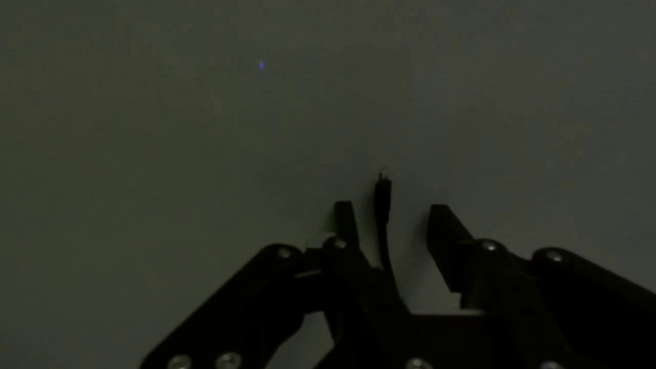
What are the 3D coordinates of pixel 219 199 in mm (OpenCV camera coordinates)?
(-49, 6, 168)

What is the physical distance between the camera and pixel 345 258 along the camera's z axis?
11.8cm

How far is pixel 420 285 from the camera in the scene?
0.185 m

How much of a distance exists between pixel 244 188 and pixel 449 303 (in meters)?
0.117

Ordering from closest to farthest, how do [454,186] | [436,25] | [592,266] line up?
[592,266]
[436,25]
[454,186]

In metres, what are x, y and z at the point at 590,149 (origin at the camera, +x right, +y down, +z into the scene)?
(0.117, -0.016, 0.169)

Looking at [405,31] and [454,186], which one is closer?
[405,31]

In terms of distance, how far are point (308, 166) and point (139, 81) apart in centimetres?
7.7

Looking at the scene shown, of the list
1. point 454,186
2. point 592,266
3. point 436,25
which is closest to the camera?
point 592,266

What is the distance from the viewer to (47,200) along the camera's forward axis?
0.165m

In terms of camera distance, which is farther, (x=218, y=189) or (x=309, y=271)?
(x=218, y=189)

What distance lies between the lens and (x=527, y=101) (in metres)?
0.161

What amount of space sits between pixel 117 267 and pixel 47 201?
4.1cm

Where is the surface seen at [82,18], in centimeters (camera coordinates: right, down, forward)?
(-9.5, -6.4, 14.4)

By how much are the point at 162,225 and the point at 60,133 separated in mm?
56

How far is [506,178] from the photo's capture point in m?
0.172

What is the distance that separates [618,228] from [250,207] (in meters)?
0.175

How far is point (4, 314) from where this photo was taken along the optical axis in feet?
0.585

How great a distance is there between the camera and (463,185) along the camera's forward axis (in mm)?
172

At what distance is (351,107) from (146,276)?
0.123 metres

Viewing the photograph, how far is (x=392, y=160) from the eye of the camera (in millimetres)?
167

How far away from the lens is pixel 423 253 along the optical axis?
0.594 ft
